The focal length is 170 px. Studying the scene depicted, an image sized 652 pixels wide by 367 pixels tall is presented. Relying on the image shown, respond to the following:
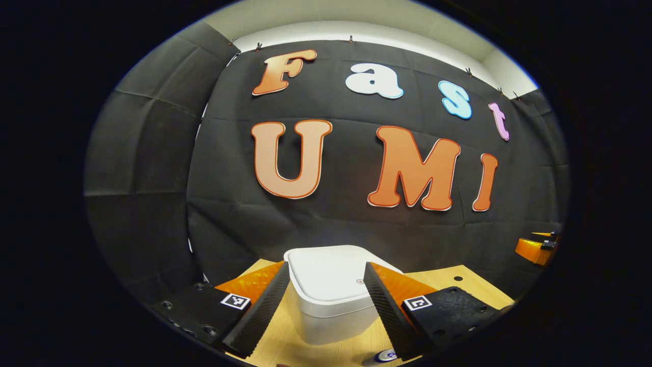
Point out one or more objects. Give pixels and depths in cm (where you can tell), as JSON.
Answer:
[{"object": "pop can", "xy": [384, 355]}, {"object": "white garbage bin", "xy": [330, 300], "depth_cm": 18.8}]

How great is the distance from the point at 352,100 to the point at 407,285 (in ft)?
2.09

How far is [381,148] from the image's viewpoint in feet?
1.77

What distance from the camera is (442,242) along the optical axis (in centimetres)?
57.9

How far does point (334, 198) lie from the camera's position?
58.5cm

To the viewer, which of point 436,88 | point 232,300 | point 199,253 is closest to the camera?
point 232,300

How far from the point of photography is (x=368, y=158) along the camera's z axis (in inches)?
21.56

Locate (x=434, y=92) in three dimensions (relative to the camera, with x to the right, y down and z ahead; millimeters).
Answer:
(491, -498, 488)

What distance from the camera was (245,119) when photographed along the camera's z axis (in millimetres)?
581

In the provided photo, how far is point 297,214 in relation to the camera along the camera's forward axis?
62.4 cm

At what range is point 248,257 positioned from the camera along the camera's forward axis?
2.353 ft

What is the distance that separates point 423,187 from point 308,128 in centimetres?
49.1

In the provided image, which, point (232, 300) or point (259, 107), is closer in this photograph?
point (232, 300)

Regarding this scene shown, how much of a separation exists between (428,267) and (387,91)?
36.86 inches

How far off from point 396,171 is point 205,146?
0.77 m

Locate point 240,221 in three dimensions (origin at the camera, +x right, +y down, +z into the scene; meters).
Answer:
(-0.378, 0.163, 0.638)

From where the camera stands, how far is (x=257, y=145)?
1.917 feet
